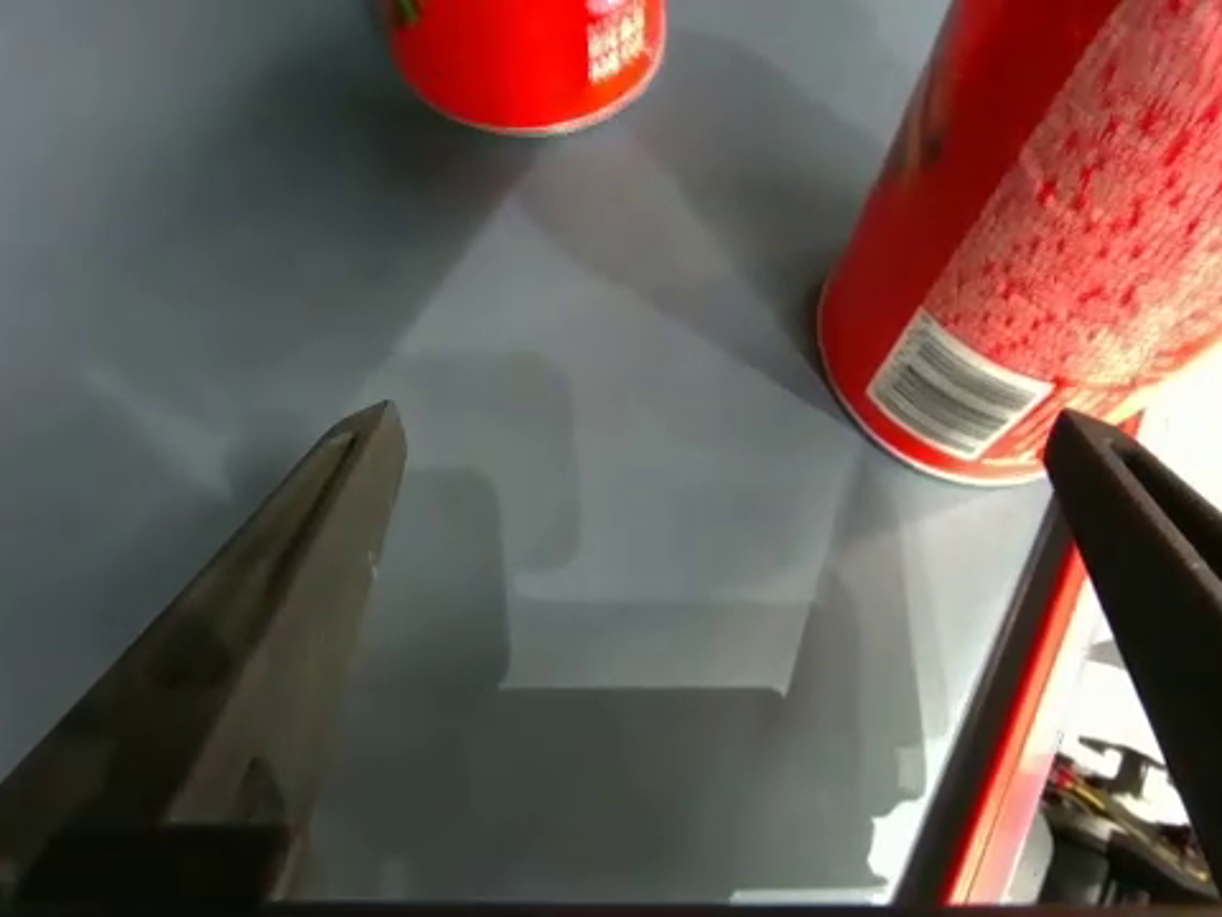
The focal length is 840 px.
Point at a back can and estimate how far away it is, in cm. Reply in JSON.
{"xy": [523, 59], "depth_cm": 17.5}
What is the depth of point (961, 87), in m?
0.114
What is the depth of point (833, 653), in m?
0.161
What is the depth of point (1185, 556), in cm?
9.4
